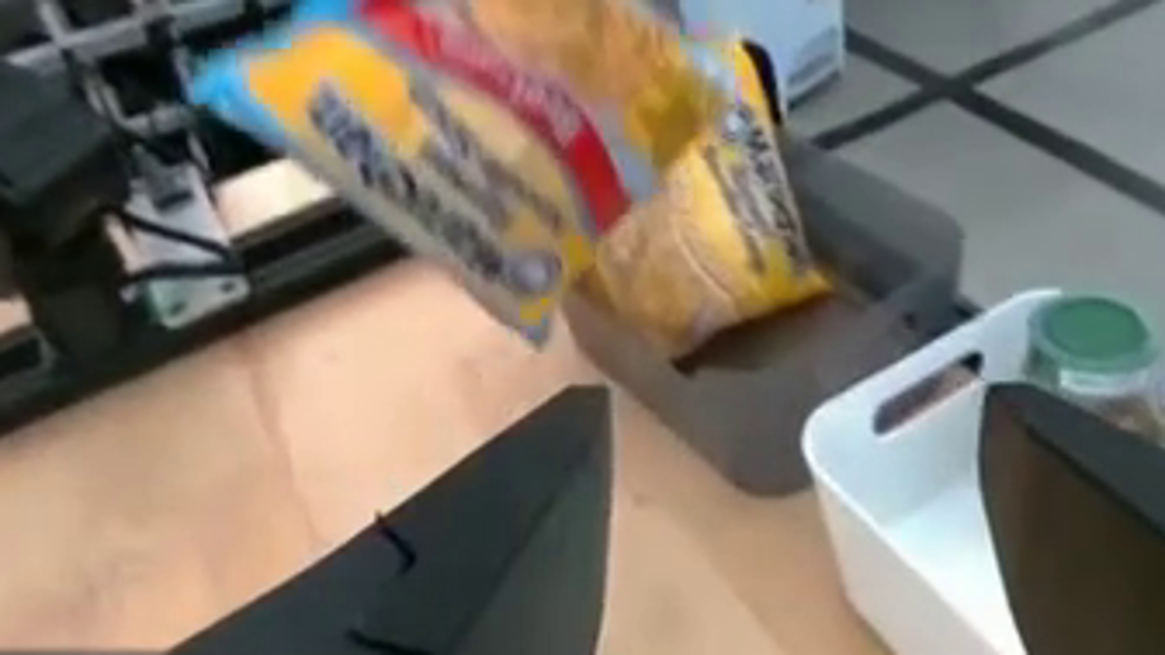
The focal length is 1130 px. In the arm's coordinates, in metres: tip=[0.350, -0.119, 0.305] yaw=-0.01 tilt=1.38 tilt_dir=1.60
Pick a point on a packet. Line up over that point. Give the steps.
Packet: pixel (490, 102)
Spot straight below the gripper: below the image
Error right in the image ≈ -0.078 m
Error up in the image ≈ 0.215 m
Image right, in the arm's axes = (cos(yaw), sin(yaw)) = (cos(-0.01), sin(-0.01)) = (1.000, -0.010)
Image up, in the arm's axes = (-sin(yaw), cos(yaw)) = (0.010, 1.000)
Move = error right × image right + error up × image up = -0.078 × (1.000, -0.010) + 0.215 × (0.010, 1.000) = (-0.076, 0.216) m
New position = tip + move = (0.350, -0.119) + (-0.076, 0.216) = (0.274, 0.097) m
Distance to move = √((-0.076)² + 0.216²) = 0.229 m
Lined up already (within 0.02 m)? 0.229 ≥ 0.02, so no
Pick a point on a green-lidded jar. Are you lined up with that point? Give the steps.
Green-lidded jar: pixel (1090, 337)
Spot straight below the gripper: below the image
Error right in the image ≈ 0.097 m
Error up in the image ≈ 0.228 m
Image right, in the arm's axes = (cos(yaw), sin(yaw)) = (cos(-0.01), sin(-0.01)) = (1.000, -0.010)
Image up, in the arm's axes = (-sin(yaw), cos(yaw)) = (0.010, 1.000)
Move = error right × image right + error up × image up = 0.097 × (1.000, -0.010) + 0.228 × (0.010, 1.000) = (0.099, 0.227) m
New position = tip + move = (0.350, -0.119) + (0.099, 0.227) = (0.449, 0.108) m
Distance to move = √(0.099² + 0.227²) = 0.248 m
Lined up (within 0.02 m)? 0.248 ≥ 0.02, so no
